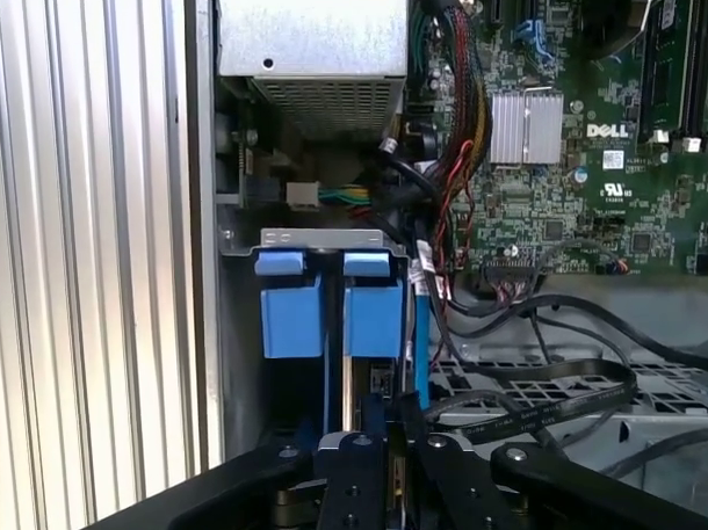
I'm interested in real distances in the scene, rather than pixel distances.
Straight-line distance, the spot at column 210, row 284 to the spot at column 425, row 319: 12.2 centimeters.
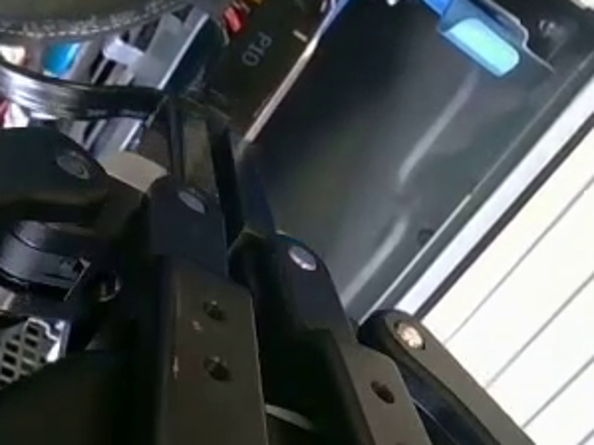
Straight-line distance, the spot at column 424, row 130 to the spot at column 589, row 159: 18.4 centimeters.
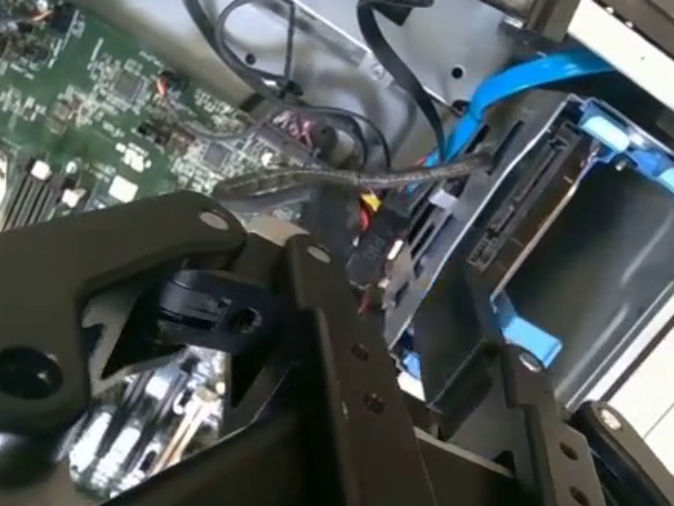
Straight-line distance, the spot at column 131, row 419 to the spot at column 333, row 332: 34.1 centimeters.
